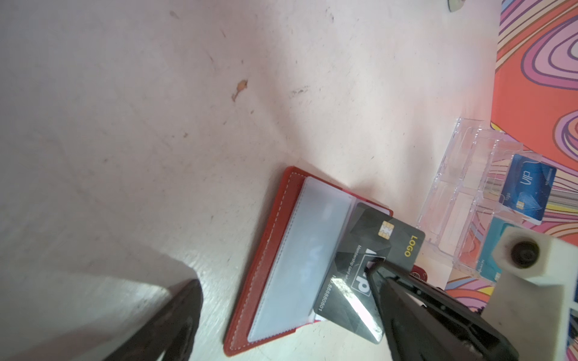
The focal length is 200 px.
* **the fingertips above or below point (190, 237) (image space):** below
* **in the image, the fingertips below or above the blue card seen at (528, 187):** below
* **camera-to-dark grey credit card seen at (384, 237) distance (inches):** 5.9
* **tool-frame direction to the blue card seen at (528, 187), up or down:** down
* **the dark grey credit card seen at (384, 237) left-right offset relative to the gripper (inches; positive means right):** +2.8
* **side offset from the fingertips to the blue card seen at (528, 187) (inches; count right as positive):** +14.2
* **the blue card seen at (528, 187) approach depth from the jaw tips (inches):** 8.0
